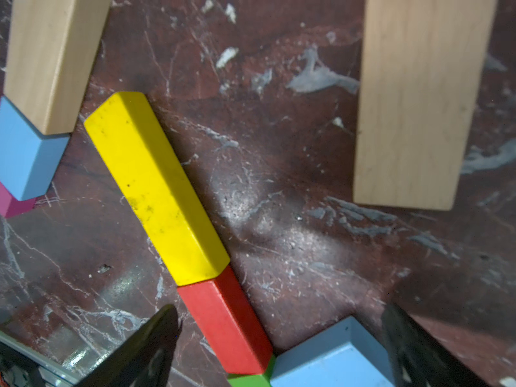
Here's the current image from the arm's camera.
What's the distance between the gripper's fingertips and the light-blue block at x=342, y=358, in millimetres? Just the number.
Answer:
37
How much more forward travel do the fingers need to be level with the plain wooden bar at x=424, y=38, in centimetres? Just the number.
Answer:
0.6
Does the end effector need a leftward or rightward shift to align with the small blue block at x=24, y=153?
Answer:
left
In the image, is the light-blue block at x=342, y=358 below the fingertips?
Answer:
yes
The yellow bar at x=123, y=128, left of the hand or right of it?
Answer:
left
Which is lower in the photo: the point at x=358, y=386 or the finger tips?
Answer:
the point at x=358, y=386
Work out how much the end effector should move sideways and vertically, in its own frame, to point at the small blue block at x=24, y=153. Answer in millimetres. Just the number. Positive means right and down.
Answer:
[-146, -50]
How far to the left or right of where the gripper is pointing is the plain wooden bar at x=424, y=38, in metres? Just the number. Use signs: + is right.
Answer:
0.038
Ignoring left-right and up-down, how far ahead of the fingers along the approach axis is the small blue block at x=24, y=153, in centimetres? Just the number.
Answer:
5.5
